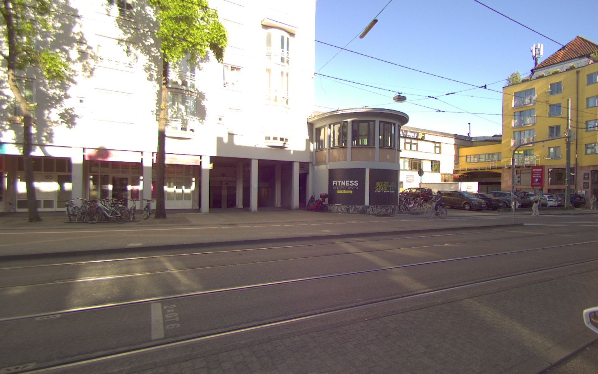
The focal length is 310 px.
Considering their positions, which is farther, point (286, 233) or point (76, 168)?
point (76, 168)

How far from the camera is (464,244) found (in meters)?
9.21

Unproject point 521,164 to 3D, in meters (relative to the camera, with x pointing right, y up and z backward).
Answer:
(31.47, 3.41, -43.75)

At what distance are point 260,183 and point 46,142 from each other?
16.7m

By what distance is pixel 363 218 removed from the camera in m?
17.0

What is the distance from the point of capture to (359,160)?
798 inches

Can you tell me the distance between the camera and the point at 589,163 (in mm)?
37475

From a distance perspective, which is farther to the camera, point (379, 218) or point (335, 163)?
point (335, 163)

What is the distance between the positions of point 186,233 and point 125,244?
7.85 ft

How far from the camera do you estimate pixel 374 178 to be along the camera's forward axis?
2033 centimetres

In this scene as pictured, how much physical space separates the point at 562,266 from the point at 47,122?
68.7 feet

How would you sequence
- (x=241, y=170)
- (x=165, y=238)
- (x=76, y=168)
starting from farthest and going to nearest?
(x=241, y=170), (x=76, y=168), (x=165, y=238)

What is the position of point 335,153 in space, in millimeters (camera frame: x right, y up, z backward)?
(2375, 2373, -20975)

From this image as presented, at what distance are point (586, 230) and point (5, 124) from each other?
86.9 feet

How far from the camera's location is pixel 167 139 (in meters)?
18.2

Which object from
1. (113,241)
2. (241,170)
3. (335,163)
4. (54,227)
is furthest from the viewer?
(241,170)

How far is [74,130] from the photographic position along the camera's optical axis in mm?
15968

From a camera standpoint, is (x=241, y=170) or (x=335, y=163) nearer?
(x=335, y=163)

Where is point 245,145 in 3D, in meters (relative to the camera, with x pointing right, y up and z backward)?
(-3.77, 2.84, -20.70)

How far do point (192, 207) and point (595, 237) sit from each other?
801 inches

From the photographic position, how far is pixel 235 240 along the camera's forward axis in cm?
871

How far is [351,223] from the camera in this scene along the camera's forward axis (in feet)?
45.0

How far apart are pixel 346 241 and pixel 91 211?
11842 mm
